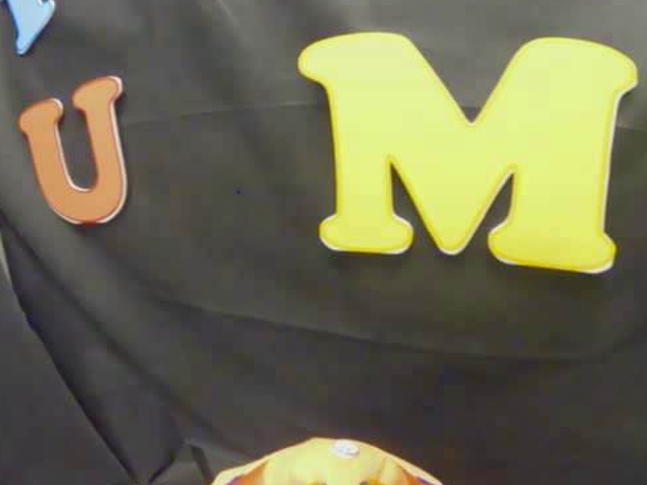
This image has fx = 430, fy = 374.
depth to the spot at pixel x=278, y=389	29 inches.
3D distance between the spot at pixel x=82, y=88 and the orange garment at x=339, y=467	30 inches.
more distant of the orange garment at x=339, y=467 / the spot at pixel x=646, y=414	The spot at pixel x=646, y=414.
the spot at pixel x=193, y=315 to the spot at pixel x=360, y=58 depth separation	11 inches.
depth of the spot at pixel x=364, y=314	24 inches.
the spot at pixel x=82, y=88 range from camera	24 inches.
